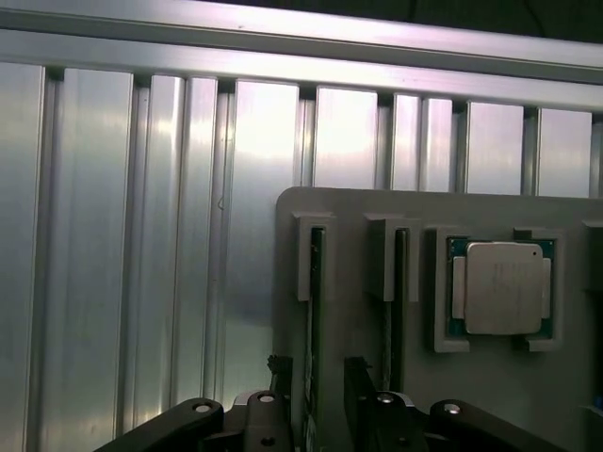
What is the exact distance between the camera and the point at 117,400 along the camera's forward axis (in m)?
0.17

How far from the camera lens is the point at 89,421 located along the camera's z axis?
174 mm

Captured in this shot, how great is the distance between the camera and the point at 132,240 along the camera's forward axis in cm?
17.8

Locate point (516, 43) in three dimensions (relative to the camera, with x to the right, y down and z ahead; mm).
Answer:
(115, -100, 196)

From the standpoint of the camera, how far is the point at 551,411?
0.19 meters

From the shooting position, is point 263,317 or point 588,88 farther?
point 588,88

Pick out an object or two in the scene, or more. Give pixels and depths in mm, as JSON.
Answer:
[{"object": "ram", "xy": [316, 312], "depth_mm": 157}, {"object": "ribbed aluminium bench", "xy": [142, 236], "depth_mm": 178}, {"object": "grey plastic holder", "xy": [358, 212], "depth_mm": 179}]

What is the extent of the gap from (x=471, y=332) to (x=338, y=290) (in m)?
0.06

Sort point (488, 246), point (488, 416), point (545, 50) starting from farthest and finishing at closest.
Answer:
point (545, 50) > point (488, 246) > point (488, 416)

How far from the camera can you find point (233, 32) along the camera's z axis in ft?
0.59

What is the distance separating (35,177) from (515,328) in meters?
0.23

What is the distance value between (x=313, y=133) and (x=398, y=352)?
4.38 inches

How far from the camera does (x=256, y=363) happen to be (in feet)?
0.58

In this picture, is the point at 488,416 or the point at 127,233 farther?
the point at 127,233

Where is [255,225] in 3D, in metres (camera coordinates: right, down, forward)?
(-0.022, -0.002, 0.180)

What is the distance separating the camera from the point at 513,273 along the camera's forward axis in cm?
17.1

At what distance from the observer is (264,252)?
0.18 metres

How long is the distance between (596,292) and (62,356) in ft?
0.87
